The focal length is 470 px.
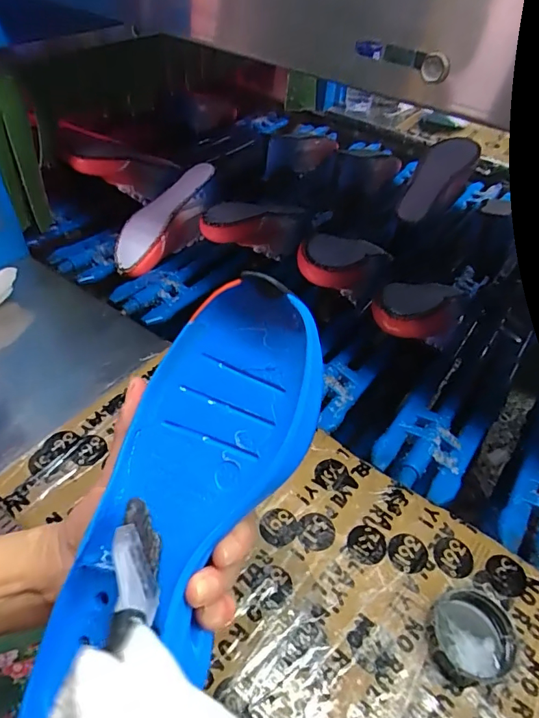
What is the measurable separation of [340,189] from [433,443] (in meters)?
0.52

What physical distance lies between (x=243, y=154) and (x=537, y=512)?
871mm

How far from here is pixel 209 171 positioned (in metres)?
0.75

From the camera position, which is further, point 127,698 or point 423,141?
point 423,141

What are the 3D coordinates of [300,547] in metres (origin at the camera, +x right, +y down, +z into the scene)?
(0.027, 0.162, 0.404)

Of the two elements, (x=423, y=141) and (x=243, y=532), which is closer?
(x=243, y=532)

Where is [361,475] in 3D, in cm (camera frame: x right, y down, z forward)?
(8.8, 11.2, 45.3)

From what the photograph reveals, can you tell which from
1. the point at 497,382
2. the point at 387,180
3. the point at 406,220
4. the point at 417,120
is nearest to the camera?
the point at 497,382

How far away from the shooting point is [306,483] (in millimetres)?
443

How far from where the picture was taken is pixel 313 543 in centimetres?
40.8

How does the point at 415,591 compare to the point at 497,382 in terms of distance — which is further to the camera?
the point at 497,382

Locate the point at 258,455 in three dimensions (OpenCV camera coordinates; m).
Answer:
(-0.005, 0.049, 0.241)

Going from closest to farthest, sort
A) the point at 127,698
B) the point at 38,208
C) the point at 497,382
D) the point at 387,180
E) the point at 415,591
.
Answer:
the point at 127,698
the point at 415,591
the point at 497,382
the point at 38,208
the point at 387,180

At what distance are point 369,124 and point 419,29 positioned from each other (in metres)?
0.89

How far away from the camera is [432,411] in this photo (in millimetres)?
557

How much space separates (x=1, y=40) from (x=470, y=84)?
1.683 feet

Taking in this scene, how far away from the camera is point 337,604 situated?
0.38 metres

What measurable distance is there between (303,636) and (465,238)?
2.104 ft

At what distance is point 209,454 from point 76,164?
0.60 meters

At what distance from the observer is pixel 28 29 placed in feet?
1.77

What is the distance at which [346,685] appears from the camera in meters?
0.34

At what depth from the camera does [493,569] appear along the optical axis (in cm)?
40.0

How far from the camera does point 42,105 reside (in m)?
0.72
